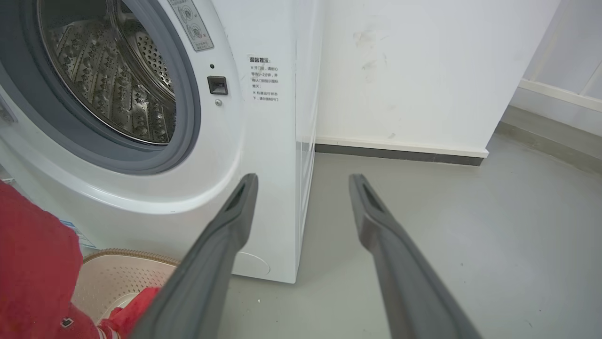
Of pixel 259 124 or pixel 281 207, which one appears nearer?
pixel 259 124

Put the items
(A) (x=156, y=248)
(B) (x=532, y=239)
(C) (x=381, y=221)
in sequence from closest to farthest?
(C) (x=381, y=221)
(A) (x=156, y=248)
(B) (x=532, y=239)

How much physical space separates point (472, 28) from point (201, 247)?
908 mm

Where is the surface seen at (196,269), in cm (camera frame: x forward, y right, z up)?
(6.5, -3.0, -2.9)

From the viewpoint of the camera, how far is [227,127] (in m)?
0.318

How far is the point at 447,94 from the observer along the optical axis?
0.784 m

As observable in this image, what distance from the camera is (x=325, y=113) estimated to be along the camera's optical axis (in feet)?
2.988

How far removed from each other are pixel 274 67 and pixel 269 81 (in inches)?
0.65

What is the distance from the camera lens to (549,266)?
586mm

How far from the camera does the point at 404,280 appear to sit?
0.064 meters

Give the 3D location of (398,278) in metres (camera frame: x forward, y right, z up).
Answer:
(0.065, 0.028, -0.032)

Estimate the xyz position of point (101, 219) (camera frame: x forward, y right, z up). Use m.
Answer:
(0.485, -0.431, -0.117)

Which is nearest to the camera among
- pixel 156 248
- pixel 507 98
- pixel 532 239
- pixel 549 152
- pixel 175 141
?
pixel 175 141

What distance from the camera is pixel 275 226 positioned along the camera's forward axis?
41.1cm

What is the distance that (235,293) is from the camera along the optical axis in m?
0.544

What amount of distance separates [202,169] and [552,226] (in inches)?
40.30

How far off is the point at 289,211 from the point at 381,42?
0.644 m

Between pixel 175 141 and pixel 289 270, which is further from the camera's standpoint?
pixel 289 270

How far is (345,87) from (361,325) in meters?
0.719

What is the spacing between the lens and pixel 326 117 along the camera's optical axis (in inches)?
36.27

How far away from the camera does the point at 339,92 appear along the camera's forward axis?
0.850m

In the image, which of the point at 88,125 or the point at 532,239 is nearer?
the point at 88,125

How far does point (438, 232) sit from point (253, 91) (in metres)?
0.692
